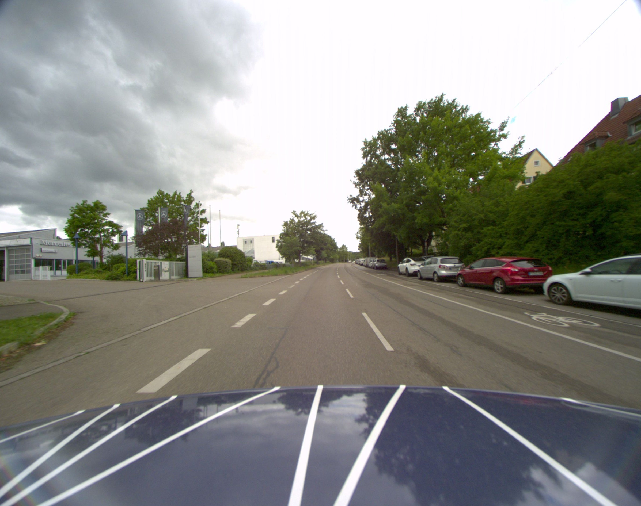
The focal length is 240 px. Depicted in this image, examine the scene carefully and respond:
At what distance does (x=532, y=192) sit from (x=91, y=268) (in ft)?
114

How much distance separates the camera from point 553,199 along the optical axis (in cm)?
1028

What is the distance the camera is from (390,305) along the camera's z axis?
27.7ft

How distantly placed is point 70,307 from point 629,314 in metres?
18.0

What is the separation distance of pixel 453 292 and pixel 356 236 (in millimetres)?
47153

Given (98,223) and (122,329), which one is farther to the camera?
(98,223)

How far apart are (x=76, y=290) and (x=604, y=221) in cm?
2638

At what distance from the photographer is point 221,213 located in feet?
117

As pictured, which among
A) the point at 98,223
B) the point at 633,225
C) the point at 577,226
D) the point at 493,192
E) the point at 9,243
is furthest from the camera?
the point at 9,243

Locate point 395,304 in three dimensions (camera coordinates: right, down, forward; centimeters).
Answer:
(266, 183, 858)

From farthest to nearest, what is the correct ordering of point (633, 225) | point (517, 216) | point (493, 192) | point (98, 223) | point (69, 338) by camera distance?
point (98, 223), point (493, 192), point (517, 216), point (633, 225), point (69, 338)

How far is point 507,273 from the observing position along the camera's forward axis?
30.2 feet

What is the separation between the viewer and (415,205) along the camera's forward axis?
30881mm

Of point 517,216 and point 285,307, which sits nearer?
point 285,307

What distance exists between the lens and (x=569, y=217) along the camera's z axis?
34.1 feet

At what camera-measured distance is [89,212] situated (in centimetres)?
2494

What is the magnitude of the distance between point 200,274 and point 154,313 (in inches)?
612

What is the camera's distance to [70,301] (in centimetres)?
1069

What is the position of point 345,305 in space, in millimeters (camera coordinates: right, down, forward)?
(910, 1903, 8772)

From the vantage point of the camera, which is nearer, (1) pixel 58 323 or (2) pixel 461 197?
(1) pixel 58 323

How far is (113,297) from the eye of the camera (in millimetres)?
12112

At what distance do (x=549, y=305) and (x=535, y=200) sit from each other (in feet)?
21.6

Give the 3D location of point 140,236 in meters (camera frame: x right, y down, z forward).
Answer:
(-17.12, -1.51, 23.31)
